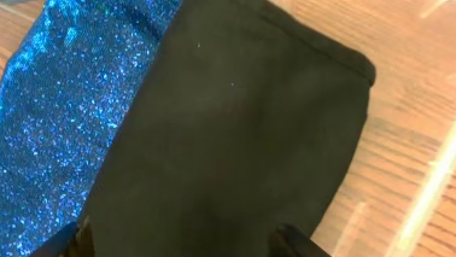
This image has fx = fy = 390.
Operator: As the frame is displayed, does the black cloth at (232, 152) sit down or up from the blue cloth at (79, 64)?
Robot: down
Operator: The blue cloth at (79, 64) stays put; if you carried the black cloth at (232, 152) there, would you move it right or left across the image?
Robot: left
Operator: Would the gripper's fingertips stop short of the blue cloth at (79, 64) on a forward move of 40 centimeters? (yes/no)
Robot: no
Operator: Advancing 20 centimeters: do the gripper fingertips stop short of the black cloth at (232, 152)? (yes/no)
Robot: no
